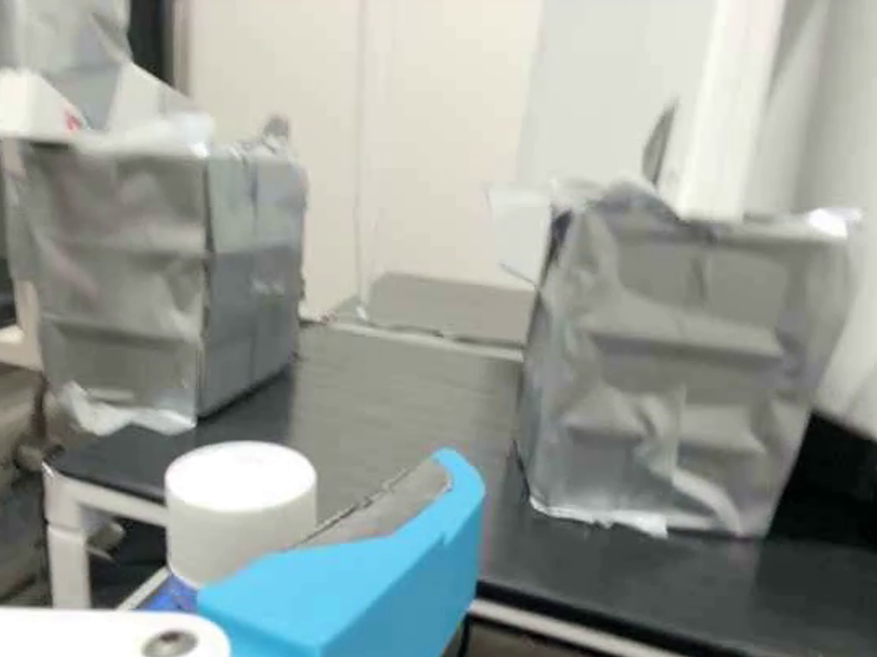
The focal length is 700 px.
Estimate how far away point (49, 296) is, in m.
0.31
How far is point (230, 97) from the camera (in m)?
1.18
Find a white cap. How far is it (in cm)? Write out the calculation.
Pixel: (241, 505)
Edge pixels: (166, 515), (315, 512)
Size in pixels = √((315 − 166)² + (515 − 512)²) = 149 px
True size ≈ 4.0 cm
Distance from the camera = focal length × true size / size in pixels = 700 × 4.0 / 149 = 18.8 cm
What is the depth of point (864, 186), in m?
0.26
